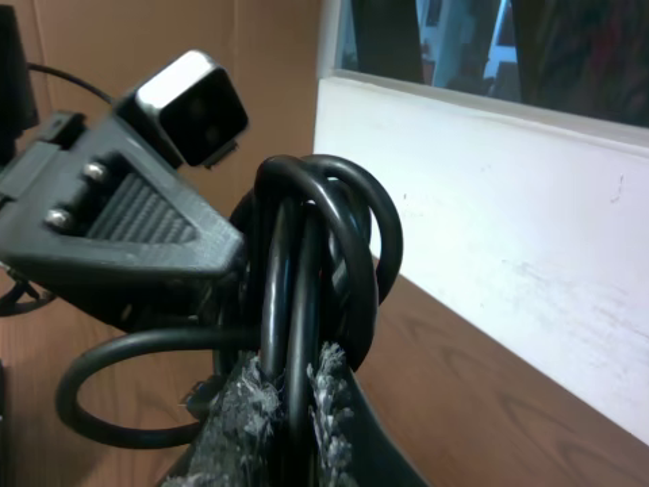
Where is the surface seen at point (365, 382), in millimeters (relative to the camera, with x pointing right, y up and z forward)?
(60, -208, 666)

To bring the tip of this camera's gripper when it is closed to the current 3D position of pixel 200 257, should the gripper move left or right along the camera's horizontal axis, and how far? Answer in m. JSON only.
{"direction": "left", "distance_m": 0.029}

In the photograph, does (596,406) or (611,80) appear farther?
(596,406)

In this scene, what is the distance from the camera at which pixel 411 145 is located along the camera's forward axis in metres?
0.884

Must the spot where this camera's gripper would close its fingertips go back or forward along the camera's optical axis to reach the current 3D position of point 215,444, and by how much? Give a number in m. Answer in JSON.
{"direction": "back", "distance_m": 0.036}

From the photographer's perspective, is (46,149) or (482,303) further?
(482,303)

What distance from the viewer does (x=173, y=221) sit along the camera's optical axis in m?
0.143

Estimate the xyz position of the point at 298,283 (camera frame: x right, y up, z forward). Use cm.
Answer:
(-0.6, -0.9, 10.1)

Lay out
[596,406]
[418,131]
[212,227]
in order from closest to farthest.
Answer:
[212,227] < [596,406] < [418,131]

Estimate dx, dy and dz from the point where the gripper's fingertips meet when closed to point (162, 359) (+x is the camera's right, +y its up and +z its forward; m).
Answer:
(-0.242, -0.146, 0.567)

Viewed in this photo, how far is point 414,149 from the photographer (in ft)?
2.895

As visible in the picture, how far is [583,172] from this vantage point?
62.9cm

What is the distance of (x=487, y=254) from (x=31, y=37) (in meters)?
0.884

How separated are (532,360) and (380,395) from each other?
271mm

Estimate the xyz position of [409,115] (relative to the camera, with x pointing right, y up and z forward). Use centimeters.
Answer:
(16.4, 25.1, 87.8)

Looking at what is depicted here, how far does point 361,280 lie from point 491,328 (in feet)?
2.496

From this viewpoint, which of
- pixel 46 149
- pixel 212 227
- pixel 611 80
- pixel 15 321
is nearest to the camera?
pixel 212 227

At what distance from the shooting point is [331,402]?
7.2 cm

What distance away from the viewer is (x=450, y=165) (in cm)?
81.4

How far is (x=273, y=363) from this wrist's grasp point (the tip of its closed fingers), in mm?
12

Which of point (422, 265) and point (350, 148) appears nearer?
point (422, 265)

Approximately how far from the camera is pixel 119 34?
0.797m

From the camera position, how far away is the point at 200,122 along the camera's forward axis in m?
0.203

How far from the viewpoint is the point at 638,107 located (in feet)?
1.970

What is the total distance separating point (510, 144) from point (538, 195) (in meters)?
0.093

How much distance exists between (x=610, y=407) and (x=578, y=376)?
2.06 inches

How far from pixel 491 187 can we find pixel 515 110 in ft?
0.410
